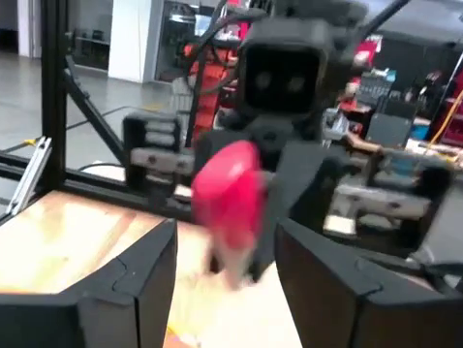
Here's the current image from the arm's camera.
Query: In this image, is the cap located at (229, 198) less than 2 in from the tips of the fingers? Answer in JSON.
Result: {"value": true}
